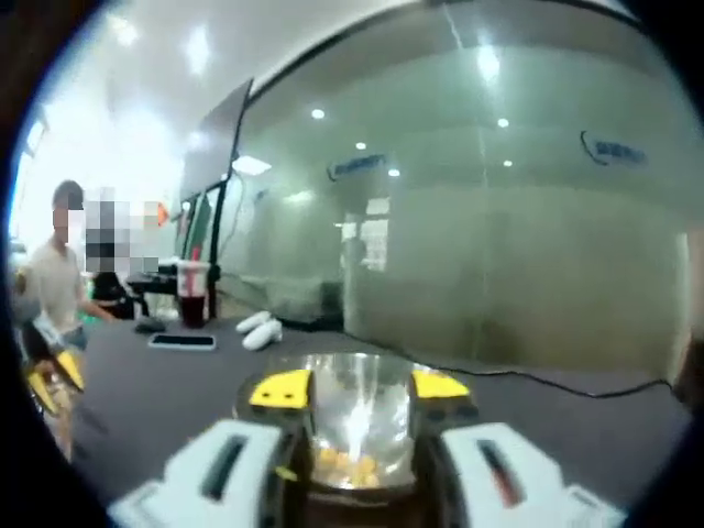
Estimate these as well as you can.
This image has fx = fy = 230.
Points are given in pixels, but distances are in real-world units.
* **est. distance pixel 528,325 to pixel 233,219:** 153.8 cm
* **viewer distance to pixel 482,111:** 44.8 cm
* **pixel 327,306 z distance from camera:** 77.5 cm
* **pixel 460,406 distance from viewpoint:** 7.1 cm
